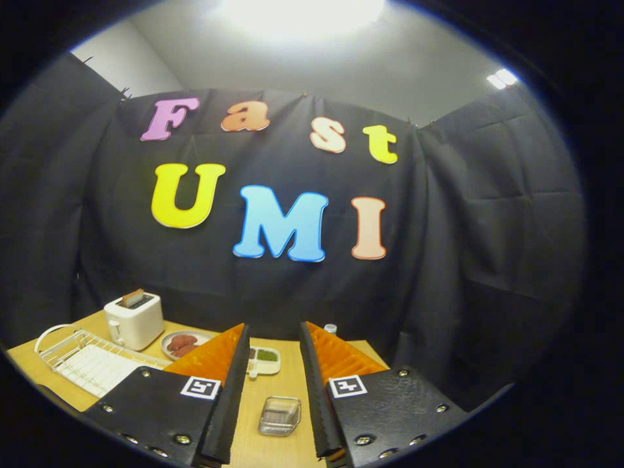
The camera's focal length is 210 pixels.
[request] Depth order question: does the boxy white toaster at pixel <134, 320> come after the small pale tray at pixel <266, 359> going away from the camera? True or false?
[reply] false
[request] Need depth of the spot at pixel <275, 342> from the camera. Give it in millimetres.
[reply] 725 mm
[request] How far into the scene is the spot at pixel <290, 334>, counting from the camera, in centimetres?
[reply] 77.1 cm
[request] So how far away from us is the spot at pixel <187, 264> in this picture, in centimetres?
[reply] 69.5 cm
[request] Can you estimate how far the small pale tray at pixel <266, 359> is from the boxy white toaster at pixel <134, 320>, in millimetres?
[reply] 438 mm
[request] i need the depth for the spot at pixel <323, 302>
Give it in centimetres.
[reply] 81.4 cm
